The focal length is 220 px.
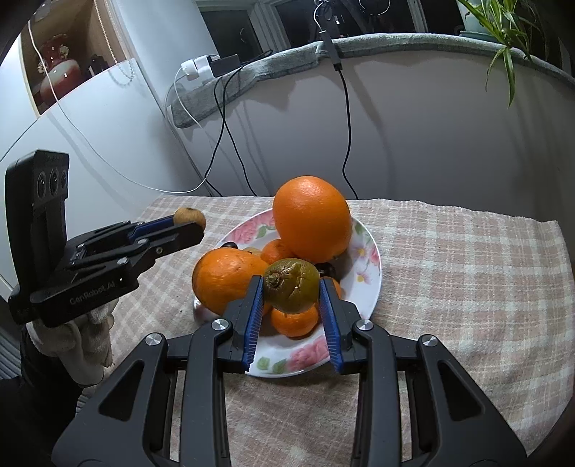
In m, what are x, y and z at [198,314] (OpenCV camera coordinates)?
(-0.086, 0.083, 0.184)

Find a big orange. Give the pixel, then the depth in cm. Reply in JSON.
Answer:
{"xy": [312, 219], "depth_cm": 16.7}

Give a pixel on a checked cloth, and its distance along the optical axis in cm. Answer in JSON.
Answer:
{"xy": [467, 273], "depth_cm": 15.5}

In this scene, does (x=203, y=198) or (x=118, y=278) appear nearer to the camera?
(x=118, y=278)

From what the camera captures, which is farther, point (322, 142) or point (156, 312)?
point (322, 142)

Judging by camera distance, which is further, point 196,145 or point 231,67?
point 196,145

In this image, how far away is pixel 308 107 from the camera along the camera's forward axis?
352 millimetres

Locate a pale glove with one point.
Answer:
(84,347)

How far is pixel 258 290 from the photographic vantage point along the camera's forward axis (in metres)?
0.106

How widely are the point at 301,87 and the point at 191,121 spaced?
30.8cm

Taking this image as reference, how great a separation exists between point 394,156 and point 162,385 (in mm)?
418

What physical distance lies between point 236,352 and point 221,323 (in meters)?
0.014

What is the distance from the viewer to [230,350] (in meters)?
0.069

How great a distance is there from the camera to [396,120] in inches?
11.79

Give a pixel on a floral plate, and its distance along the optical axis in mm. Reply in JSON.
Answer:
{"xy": [370, 266], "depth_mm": 169}

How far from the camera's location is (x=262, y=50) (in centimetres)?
84.4

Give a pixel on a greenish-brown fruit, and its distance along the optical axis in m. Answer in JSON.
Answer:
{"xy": [291, 285], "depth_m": 0.110}

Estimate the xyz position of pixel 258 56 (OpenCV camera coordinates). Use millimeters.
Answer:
(-59, -328, 331)

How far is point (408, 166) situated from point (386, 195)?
86mm

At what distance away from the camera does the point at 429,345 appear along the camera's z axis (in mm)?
61

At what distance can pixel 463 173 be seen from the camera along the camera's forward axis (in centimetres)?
29.6

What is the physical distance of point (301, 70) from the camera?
0.297 metres
